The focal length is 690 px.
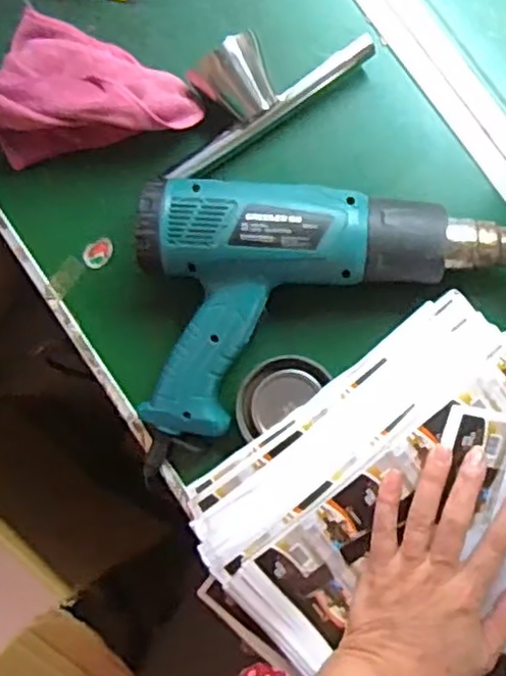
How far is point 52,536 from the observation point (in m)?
0.962

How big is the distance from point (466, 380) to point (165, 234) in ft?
0.750

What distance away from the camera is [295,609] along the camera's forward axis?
495mm

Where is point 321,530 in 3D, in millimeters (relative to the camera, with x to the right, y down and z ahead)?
(51, 130, 480)

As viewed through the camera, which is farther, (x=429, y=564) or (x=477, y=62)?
(x=477, y=62)

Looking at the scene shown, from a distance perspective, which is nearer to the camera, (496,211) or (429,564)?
(429,564)

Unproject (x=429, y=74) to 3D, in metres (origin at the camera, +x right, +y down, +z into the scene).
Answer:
(0.144, -0.212, 0.524)

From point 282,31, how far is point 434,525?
1.297 ft

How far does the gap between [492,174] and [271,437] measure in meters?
0.265

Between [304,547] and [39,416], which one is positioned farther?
[39,416]

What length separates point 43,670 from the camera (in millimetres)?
760

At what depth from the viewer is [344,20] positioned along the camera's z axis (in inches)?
20.95

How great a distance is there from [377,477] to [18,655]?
18.57 inches

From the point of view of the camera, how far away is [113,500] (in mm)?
1020

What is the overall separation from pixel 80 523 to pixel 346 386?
61.8 centimetres

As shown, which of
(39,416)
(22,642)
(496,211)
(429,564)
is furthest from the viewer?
(39,416)

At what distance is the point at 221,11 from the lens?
545 millimetres

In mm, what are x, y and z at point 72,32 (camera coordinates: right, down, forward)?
(-139, -243, 544)

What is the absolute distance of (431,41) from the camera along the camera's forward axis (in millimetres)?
524

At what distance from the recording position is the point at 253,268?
480mm

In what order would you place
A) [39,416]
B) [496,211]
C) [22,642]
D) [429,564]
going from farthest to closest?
[39,416], [22,642], [496,211], [429,564]

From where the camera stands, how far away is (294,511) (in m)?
0.483

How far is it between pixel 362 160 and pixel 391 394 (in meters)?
0.188
